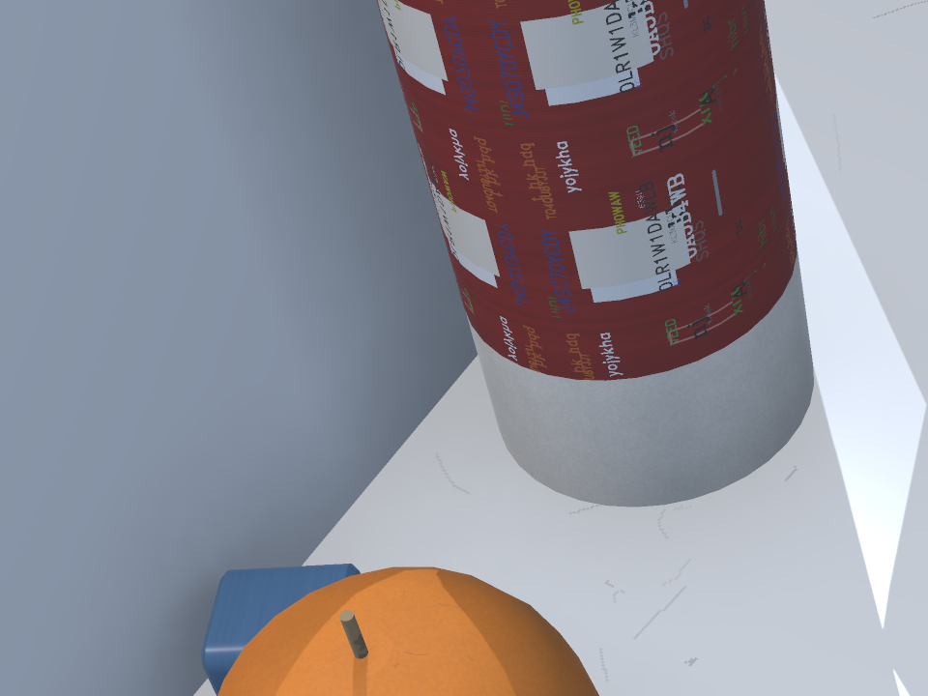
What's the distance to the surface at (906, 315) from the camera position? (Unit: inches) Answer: Roughly 19.0 in from the viewpoint.
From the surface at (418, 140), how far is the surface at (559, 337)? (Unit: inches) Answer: Just about 2.0 in.
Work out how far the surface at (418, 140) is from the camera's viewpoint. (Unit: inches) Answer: The camera is 16.5 in from the surface at (418, 140).
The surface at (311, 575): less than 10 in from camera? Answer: no
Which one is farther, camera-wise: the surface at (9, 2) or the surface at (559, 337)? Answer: the surface at (559, 337)
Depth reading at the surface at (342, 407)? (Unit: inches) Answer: 18.2 in or so.
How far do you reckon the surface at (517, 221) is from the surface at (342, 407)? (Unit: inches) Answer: That's roughly 3.1 in.
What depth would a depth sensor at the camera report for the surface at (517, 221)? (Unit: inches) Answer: About 16.0 in.
